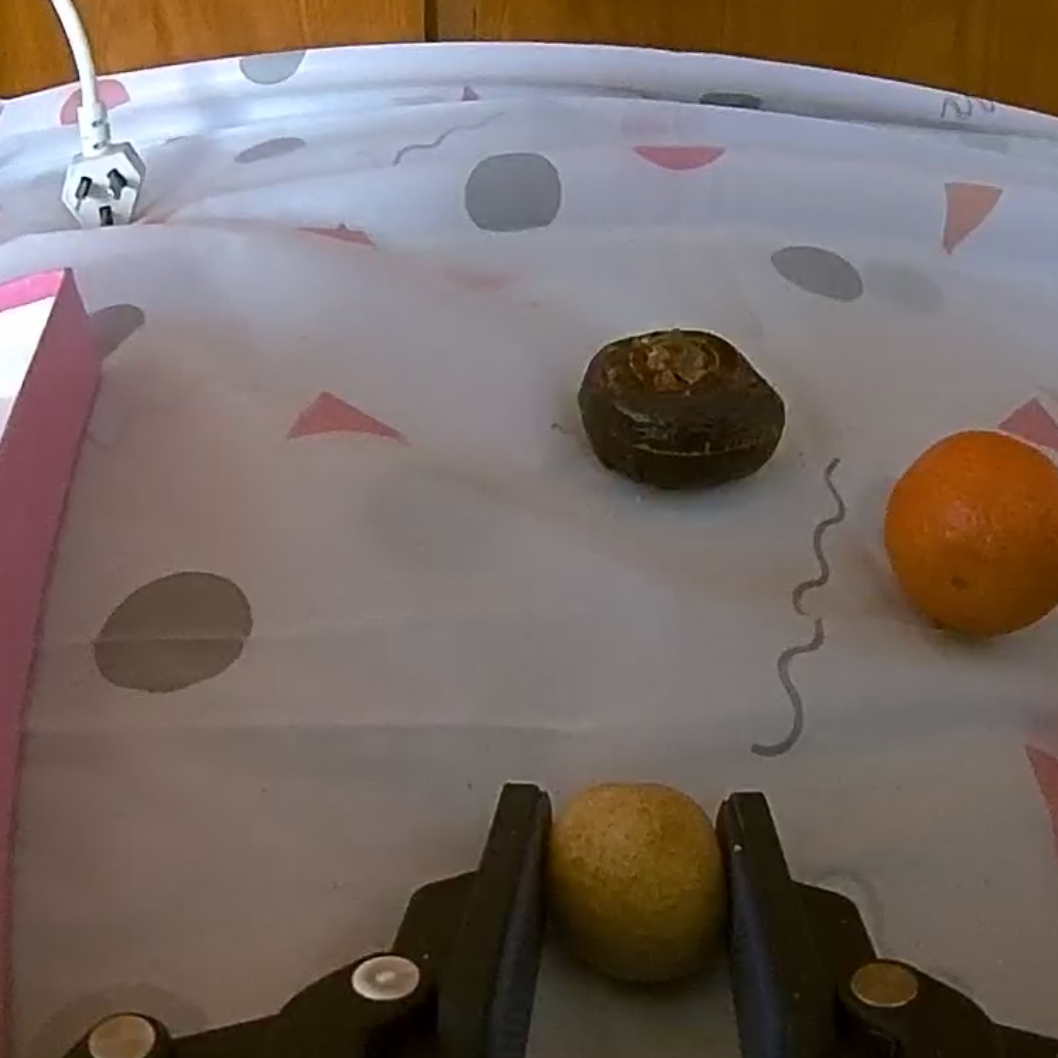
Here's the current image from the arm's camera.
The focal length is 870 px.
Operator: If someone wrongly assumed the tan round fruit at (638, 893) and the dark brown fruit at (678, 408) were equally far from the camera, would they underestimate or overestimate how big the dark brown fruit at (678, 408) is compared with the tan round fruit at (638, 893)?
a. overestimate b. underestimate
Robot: b.
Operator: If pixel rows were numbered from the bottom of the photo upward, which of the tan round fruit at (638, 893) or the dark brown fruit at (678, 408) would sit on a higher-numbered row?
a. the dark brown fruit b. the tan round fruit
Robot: a.
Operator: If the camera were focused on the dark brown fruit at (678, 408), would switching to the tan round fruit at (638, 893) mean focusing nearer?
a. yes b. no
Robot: a.
